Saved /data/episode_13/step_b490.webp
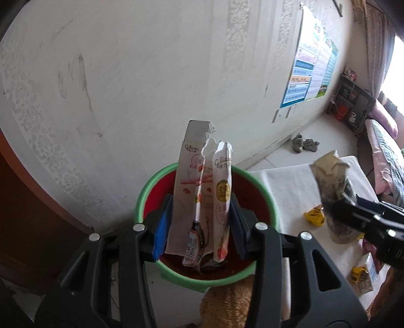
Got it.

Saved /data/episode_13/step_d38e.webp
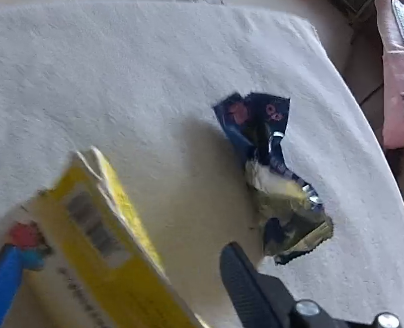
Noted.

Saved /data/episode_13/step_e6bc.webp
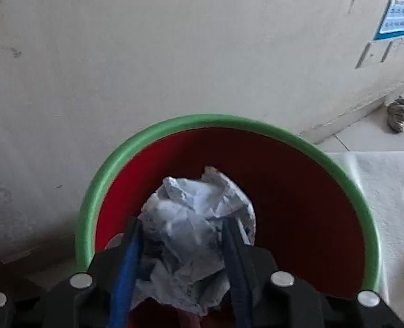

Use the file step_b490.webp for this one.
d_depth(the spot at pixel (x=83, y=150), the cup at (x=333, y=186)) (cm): 18
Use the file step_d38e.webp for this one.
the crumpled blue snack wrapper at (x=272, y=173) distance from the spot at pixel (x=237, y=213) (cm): 3
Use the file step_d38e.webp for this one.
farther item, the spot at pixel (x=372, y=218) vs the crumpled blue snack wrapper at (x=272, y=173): spot at pixel (x=372, y=218)
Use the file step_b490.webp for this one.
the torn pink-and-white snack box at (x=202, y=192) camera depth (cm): 10
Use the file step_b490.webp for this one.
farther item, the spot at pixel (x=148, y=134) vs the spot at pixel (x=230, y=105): spot at pixel (x=230, y=105)
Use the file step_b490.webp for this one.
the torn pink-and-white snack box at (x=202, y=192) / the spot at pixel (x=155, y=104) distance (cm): 30
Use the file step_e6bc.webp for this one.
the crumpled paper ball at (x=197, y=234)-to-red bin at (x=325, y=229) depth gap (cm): 16
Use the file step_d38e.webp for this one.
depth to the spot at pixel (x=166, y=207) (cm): 18
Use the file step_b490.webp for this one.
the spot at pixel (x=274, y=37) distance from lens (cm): 37
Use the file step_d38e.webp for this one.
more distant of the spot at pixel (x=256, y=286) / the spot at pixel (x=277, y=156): spot at pixel (x=277, y=156)
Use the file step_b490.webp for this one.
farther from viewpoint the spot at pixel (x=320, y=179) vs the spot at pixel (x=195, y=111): spot at pixel (x=195, y=111)
